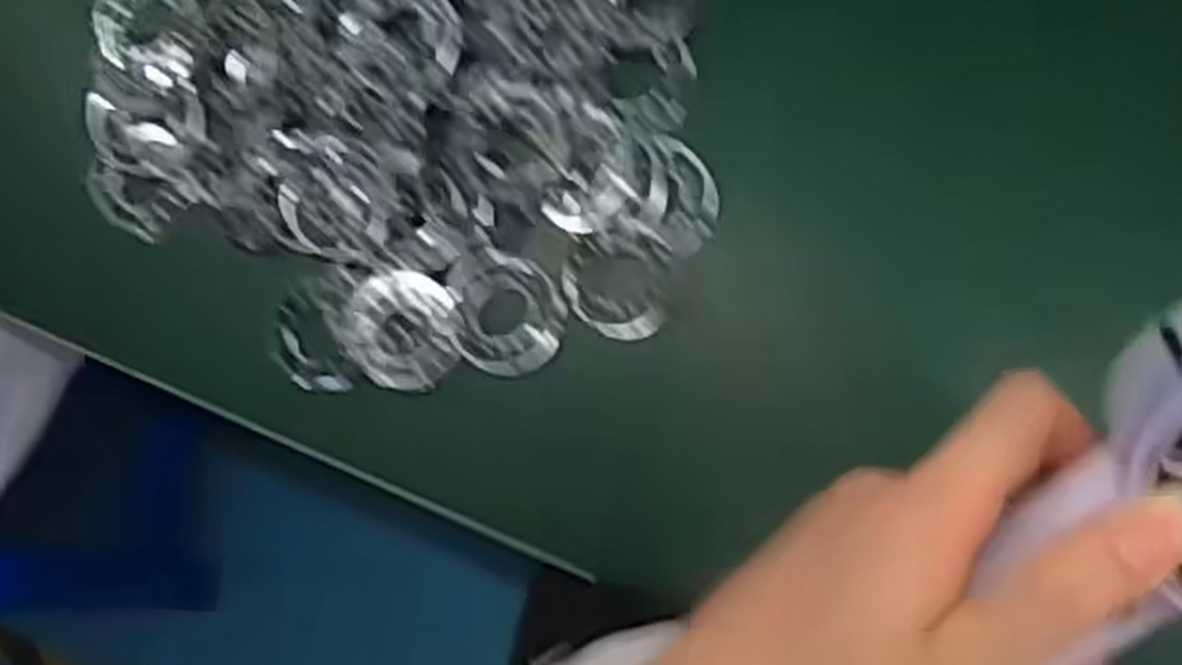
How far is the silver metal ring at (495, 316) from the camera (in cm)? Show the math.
Endpoints: (505, 252), (505, 378)
Physical size ≈ 6.6 cm
Apparent size = 378 - 252 = 126 px
Focal length ≈ 1170 px
Depth = focal length * physical size / apparent size = 1170 * 6.6 / 126 = 61.3 cm
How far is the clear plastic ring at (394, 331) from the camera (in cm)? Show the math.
Endpoints: (402, 269), (402, 392)
Physical size ≈ 6.5 cm
Apparent size = 392 - 269 = 123 px
Depth = focal length * physical size / apparent size = 1170 * 6.5 / 123 = 61.8 cm
